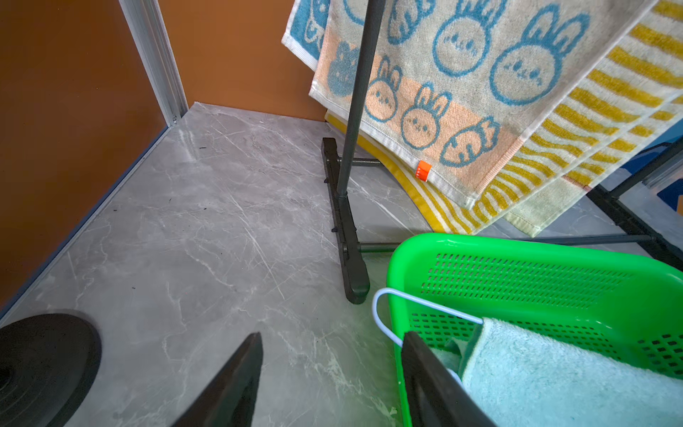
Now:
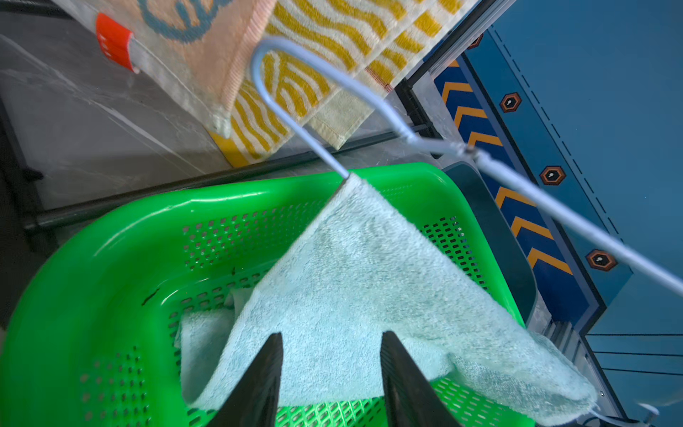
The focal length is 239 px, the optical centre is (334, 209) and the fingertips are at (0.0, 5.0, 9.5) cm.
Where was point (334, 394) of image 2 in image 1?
out of view
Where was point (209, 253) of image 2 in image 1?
[437, 282]
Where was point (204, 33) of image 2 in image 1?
[470, 163]
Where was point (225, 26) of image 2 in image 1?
[486, 159]
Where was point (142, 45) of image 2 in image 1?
[434, 170]
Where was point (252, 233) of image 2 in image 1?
[467, 274]
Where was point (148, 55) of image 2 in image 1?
[435, 174]
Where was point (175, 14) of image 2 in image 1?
[457, 157]
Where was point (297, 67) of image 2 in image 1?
[503, 178]
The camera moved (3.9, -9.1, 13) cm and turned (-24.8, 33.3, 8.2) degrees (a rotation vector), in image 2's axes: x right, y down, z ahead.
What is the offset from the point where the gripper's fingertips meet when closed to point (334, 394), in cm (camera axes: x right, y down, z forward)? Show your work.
Same point in image 1: out of view, so can't triangulate
Estimated depth ≈ 21.3 cm
Right of the camera ≈ 0.0 cm
Down from the camera ≈ 15.4 cm
From the fingertips = (right, down, depth) − fingertips = (0.0, 15.4, 21.3) − (0.0, 5.0, 9.5) = (0.0, 10.4, 11.8) cm
Is that point where the fingertips would close? no
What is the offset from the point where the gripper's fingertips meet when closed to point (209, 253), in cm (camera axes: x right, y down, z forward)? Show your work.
Same point in image 1: (437, 282)
Lens distortion: small
Corrected for the turn = (437, 282) rotated by (24.8, -33.3, -8.2) degrees = (291, 168)
Parallax in y = 168 − 253 = -85 px
Pixels from centre = 168 − 209 = -41 px
Depth = (focal length × move down − pixels from centre × move ahead) ÷ parallax = (239 × (-9.1) − (-41) × 13) ÷ (-85) = (-2174.9 − (-533)) ÷ (-85) = -1641.9 ÷ (-85) = 19.3 cm
Right of the camera ≈ -10.1 cm
Down from the camera ≈ 3.3 cm
From the fingertips = (right, down, depth) − fingertips = (-10.1, 3.3, 19.3) − (0.0, 5.0, 9.5) = (-10.1, -1.7, 9.8) cm
Is that point where the fingertips would close? no
